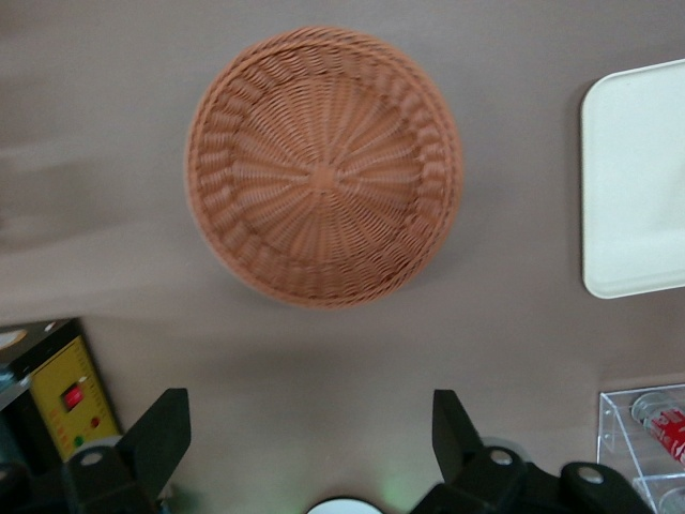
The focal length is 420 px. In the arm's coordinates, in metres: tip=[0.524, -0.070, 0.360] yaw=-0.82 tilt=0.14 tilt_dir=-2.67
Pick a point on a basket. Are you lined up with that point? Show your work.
Basket: pixel (324, 166)
Going straight down, the gripper lands at: (344, 220)
Error right in the picture ≈ -0.021 m
Error up in the picture ≈ 0.063 m
Picture right, in the arm's axes = (cos(yaw), sin(yaw)) = (cos(-0.82), sin(-0.82)) = (0.682, -0.731)
Picture up, in the arm's axes = (-sin(yaw), cos(yaw)) = (0.731, 0.682)
Move = error right × picture right + error up × picture up = -0.021 × (0.682, -0.731) + 0.063 × (0.731, 0.682) = (0.032, 0.058) m
Target = tip + move = (0.524, -0.070) + (0.032, 0.058) = (0.556, -0.012) m
Length of the move = √(0.032² + 0.058²) = 0.066 m
Lined up (within 0.02 m)? 0.066 ≥ 0.02, so no
